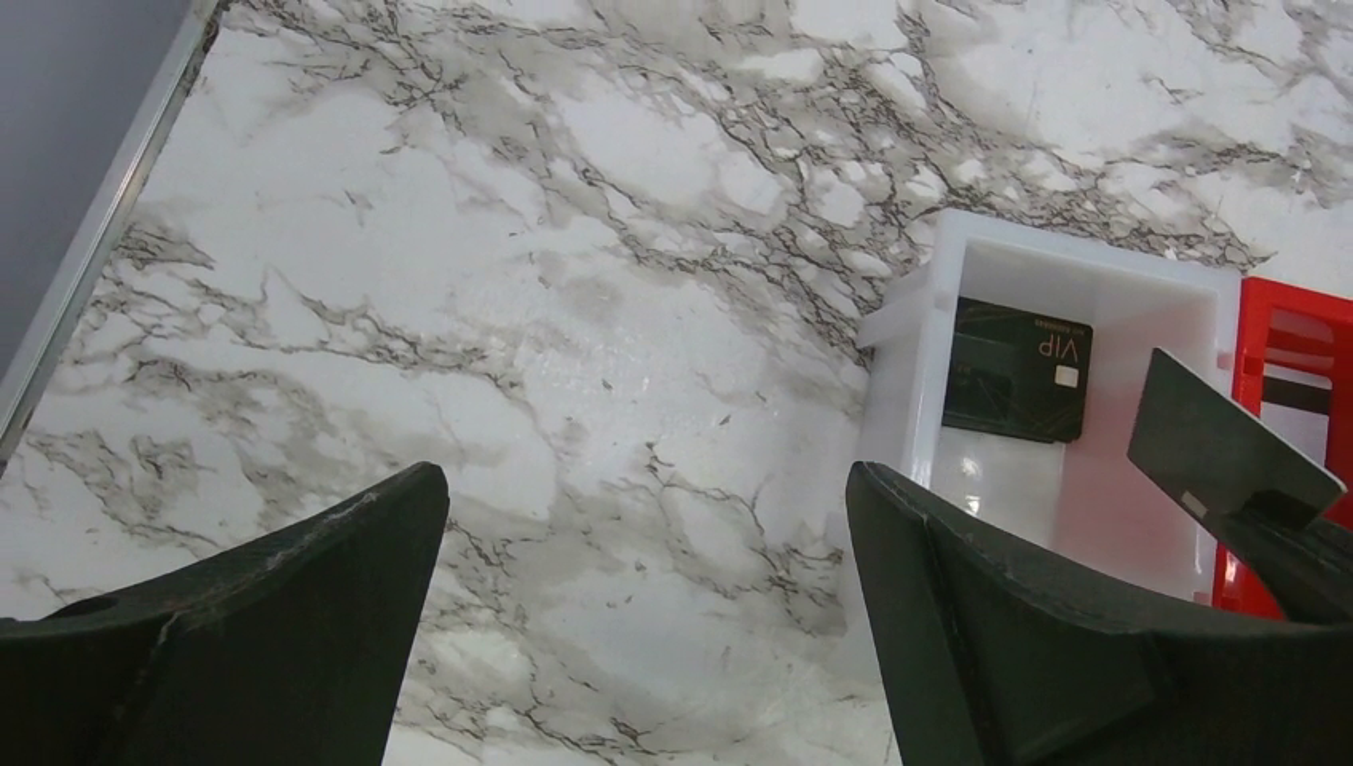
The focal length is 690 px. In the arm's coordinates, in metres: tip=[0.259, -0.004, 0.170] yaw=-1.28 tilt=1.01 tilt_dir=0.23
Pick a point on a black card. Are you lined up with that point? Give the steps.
Black card: at (1229, 455)
Where the gripper would land if lowered straight down: (628, 481)
Gap right in the image: about 0.162 m
Gap up in the image: about 0.006 m
Image right, in the arm's axes = (cos(yaw), sin(yaw)) = (cos(-1.28), sin(-1.28)) = (0.287, -0.958)
Image up, in the arm's axes = (-sin(yaw), cos(yaw)) = (0.958, 0.287)
Move = gap right * image right + gap up * image up = 0.162 * (0.287, -0.958) + 0.006 * (0.958, 0.287) = (0.052, -0.153) m
New position = tip + move = (0.259, -0.004) + (0.052, -0.153) = (0.311, -0.157) m
Length of the move = sqrt(0.052^2 + (-0.153)^2) = 0.162 m
Lined up (within 0.02 m)? 0.162 >= 0.02, so no
